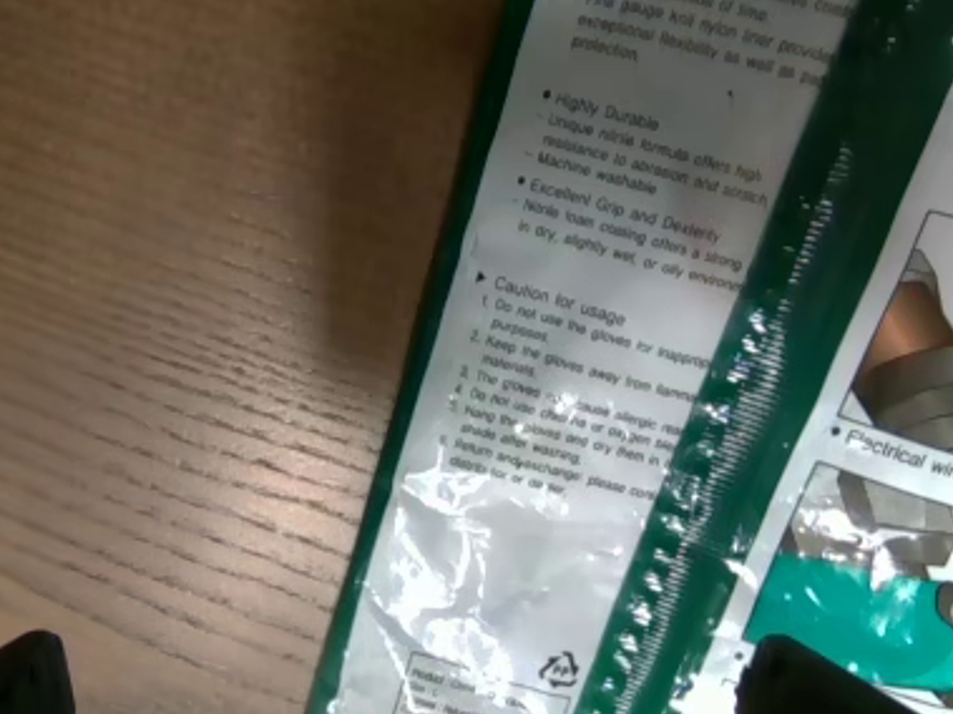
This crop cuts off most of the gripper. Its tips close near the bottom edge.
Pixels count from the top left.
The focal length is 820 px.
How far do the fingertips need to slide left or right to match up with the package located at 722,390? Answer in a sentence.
I'd say 0.060 m to the right.
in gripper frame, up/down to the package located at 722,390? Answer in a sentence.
You need 0.007 m up.
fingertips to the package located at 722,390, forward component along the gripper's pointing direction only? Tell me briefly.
Around 0.063 m forward.
